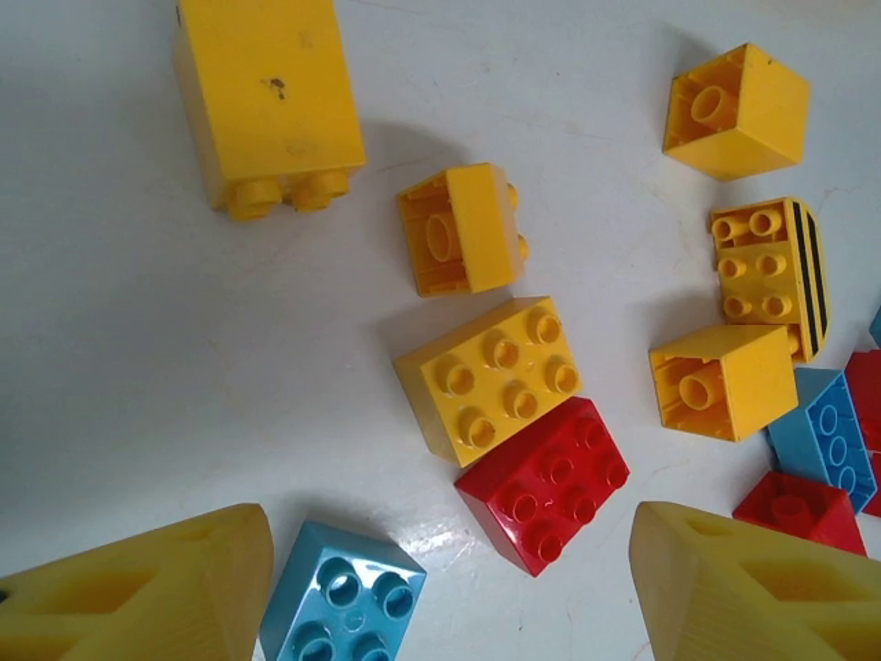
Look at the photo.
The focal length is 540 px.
Prompt: Which way should I push the light-blue lego @ (x=344, y=599) to get it closer to the yellow lego @ (x=489, y=375): left or right, from the camera's view?
(A) left
(B) right
Response: (B) right

Prompt: After a quarter turn counterclockwise, is the light-blue lego @ (x=344, y=599) above or below the red lego @ (x=544, y=482)?
(A) below
(B) above
Response: (A) below

